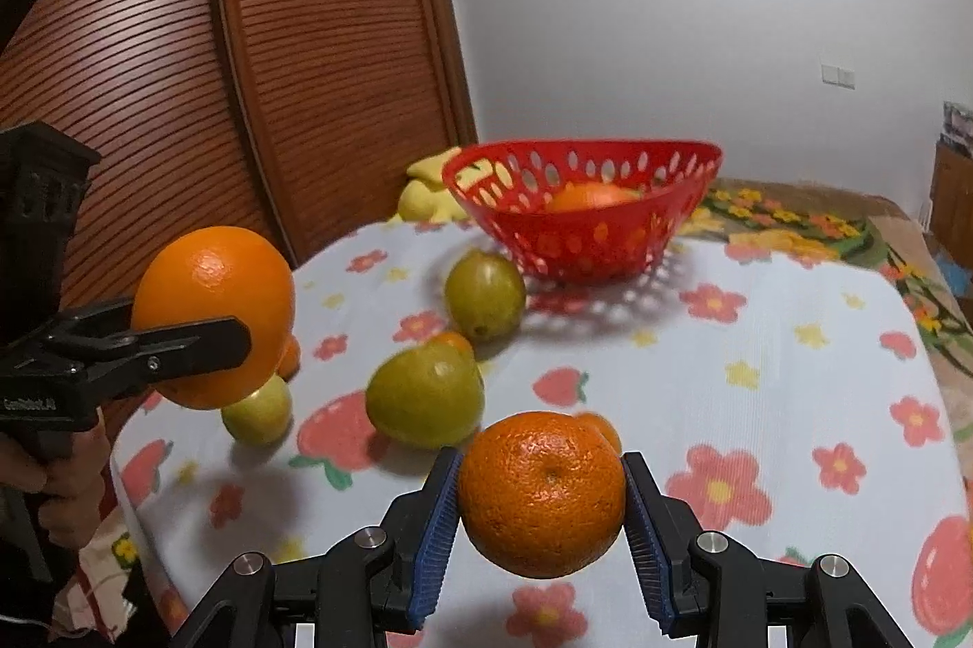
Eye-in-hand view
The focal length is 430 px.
If a hook dragged the flowered cloth at <748, 223> horizontally until it reached the nearer side edge of the picture, would it move right or left? -> right
Would cropping away the left half of the photo leave the part of the flowered cloth at <748, 223> in it? -> yes
Applying a synthetic depth-of-field filter focused right near the lens, which would lose more detail, the green fruit at <426, 397> or the large orange at <541, 481>? -> the green fruit
